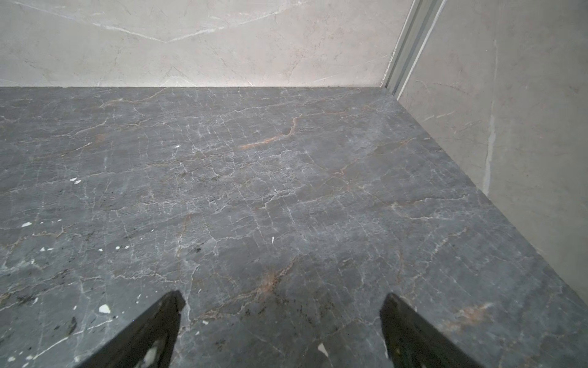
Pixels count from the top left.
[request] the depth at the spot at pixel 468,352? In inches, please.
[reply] approximately 5.8 inches
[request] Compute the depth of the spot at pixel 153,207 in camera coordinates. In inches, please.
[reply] approximately 8.2 inches
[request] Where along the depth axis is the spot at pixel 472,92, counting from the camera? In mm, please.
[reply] approximately 305 millimetres
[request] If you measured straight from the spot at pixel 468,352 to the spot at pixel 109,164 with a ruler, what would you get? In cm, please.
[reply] approximately 37.5 centimetres
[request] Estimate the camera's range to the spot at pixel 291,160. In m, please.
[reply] approximately 0.265 metres
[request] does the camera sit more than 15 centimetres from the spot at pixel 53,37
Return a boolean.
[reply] true
